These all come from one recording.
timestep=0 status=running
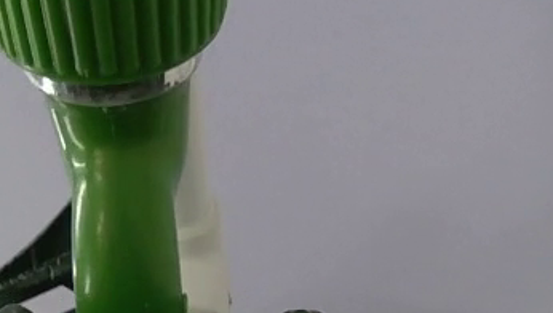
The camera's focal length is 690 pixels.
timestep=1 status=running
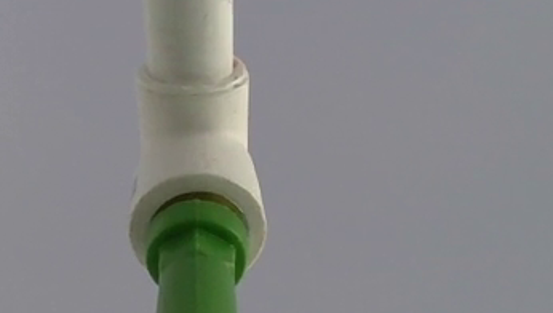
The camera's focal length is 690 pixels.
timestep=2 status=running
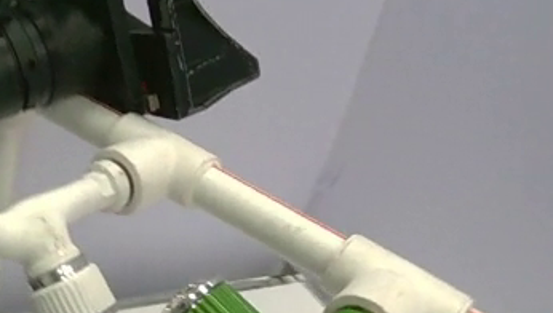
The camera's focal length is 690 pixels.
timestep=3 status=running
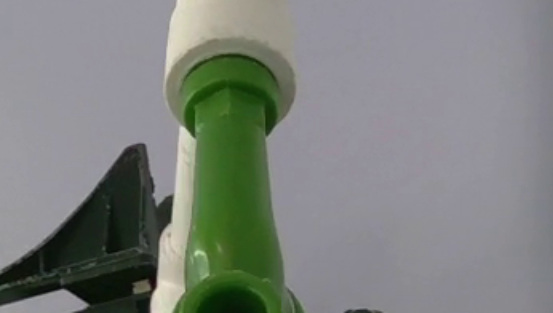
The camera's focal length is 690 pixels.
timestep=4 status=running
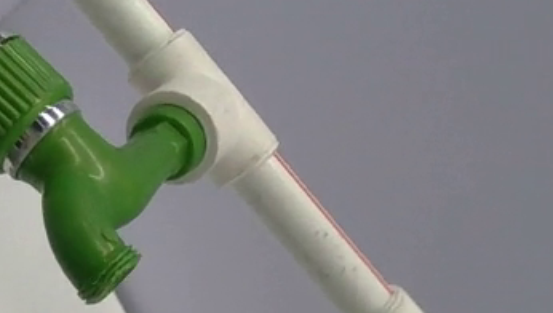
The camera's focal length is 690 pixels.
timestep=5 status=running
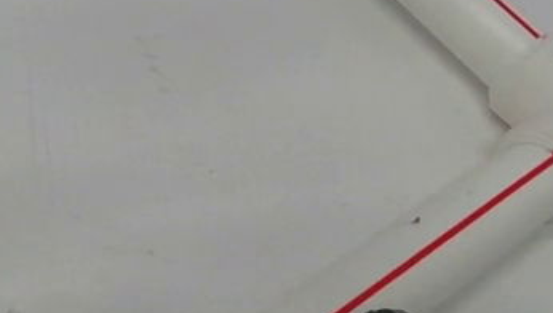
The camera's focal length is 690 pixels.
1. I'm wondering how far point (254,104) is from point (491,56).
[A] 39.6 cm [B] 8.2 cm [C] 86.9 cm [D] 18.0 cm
B
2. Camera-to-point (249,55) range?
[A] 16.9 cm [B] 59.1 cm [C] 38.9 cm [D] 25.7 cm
D
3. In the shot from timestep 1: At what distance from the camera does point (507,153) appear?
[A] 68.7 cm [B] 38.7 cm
A
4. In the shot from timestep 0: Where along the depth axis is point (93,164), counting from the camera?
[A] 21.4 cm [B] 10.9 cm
B
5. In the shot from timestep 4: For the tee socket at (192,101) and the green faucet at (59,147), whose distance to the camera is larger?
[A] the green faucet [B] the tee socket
B
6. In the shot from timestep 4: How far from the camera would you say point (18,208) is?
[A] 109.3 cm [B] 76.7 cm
B
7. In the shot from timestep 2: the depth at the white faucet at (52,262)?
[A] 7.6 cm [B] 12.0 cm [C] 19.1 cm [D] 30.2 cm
D
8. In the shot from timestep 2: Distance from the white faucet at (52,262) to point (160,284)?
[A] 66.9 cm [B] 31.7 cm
A
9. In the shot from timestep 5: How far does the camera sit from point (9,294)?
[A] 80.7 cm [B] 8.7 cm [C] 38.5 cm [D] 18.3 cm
D
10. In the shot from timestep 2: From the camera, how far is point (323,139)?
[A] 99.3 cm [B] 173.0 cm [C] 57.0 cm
A
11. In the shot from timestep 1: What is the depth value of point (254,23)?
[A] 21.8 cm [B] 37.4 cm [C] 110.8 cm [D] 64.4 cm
D
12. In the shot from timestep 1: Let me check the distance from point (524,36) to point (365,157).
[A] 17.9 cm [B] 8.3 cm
A
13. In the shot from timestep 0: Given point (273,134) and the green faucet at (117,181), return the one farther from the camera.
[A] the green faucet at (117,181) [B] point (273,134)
B
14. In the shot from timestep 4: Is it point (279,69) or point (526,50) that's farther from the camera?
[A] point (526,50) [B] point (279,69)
B
